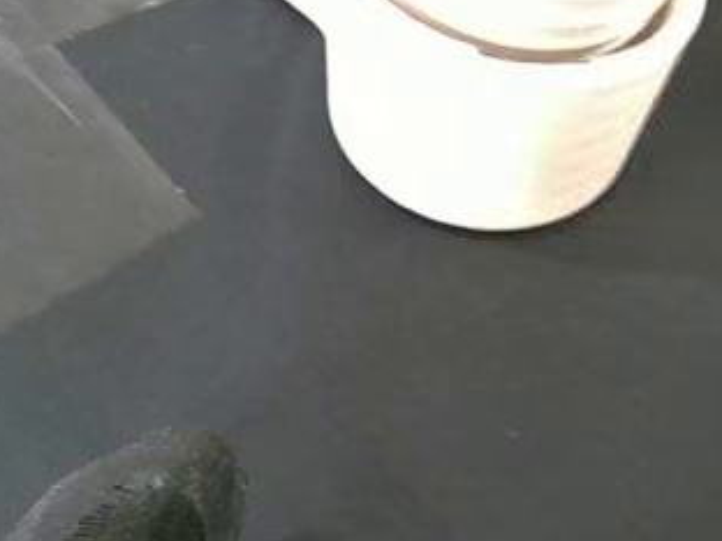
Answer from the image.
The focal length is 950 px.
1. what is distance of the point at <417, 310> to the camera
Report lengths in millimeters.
177 millimetres.
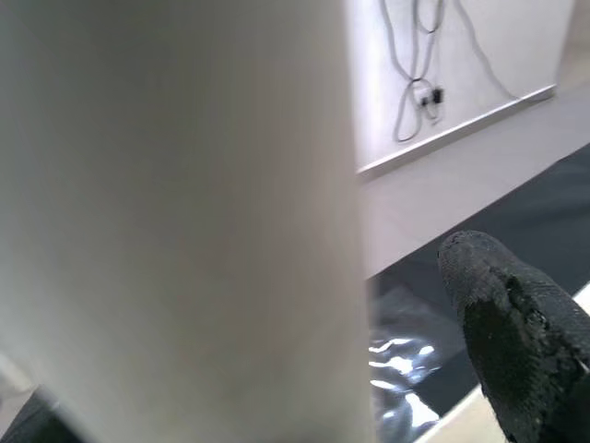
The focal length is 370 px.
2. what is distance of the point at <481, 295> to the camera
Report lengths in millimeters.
69 millimetres.
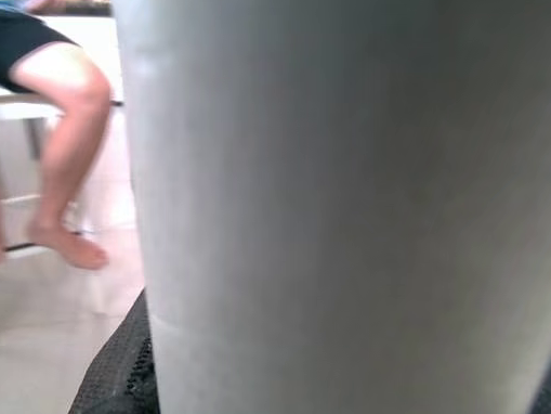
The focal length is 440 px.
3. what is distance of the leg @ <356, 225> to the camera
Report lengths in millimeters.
49 millimetres.
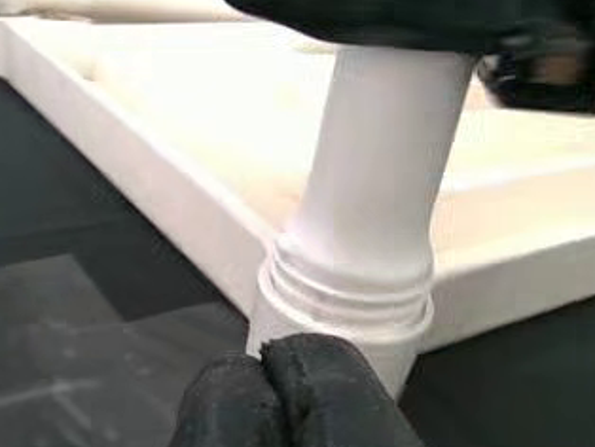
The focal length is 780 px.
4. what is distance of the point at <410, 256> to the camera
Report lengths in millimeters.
220 millimetres.
